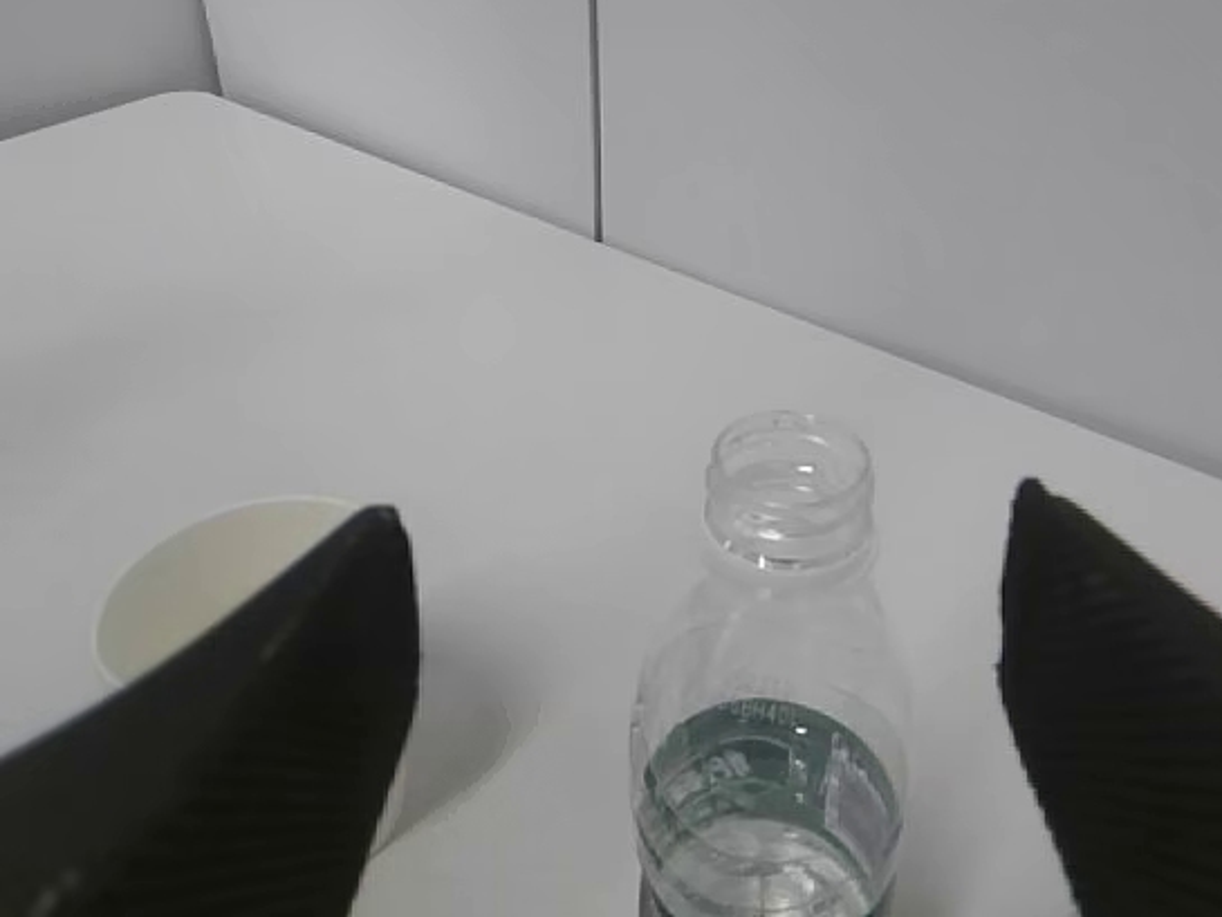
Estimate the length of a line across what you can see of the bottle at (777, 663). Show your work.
Real span ≈ 5.1 cm
Opposite edges: (646, 663), (898, 663)
Span in the image = 898 - 646 = 252 px
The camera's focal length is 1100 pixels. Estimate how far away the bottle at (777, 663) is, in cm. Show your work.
Depth = focal length * real span / span in the image = 1100 * 5.1 / 252 = 22.3 cm
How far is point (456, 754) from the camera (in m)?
0.348
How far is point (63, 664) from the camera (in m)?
0.377
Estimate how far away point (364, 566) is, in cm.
10.2
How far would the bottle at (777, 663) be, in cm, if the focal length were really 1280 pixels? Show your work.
Depth = focal length * real span / span in the image = 1280 * 5.1 / 252 = 25.9 cm
